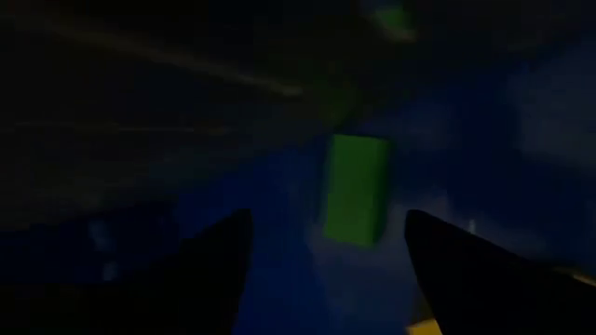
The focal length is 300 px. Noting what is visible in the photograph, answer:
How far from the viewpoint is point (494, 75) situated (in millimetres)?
143

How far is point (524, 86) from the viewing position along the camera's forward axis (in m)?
0.138

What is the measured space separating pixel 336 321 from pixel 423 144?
0.124 meters

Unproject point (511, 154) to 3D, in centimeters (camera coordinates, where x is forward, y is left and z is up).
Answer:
(14.3, -10.1, 0.7)

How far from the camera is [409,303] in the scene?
0.171m

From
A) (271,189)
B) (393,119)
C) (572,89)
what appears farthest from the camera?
(271,189)

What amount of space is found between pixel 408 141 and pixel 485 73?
0.159ft

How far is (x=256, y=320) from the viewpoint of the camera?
0.741 ft

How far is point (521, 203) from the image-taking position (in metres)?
0.143

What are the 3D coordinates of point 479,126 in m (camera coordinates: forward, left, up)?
(0.149, -0.089, 0.021)

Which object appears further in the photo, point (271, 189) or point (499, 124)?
point (271, 189)

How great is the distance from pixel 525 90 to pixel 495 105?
13mm

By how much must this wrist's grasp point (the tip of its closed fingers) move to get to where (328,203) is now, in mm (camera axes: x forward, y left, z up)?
(64, -5, -1)

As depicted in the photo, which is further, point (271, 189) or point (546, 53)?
point (271, 189)

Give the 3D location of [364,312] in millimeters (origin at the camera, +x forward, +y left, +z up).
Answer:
(185, -39, -88)

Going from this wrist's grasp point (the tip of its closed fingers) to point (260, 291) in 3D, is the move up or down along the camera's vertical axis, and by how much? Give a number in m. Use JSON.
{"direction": "down", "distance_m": 0.073}

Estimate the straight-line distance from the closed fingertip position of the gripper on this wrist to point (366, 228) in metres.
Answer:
0.061

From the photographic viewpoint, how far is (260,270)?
0.223 metres

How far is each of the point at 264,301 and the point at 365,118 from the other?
0.494 feet

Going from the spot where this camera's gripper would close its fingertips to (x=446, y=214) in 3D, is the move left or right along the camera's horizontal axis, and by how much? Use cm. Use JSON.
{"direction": "right", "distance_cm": 6.6}

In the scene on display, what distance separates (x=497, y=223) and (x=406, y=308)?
6.8 centimetres

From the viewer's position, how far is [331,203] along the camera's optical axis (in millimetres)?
173

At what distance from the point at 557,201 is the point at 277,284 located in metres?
0.169

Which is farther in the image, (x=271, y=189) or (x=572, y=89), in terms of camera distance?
(x=271, y=189)

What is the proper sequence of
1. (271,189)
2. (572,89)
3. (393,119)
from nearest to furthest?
(572,89), (393,119), (271,189)

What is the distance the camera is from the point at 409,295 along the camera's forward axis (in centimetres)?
17.1

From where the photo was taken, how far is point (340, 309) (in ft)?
0.633
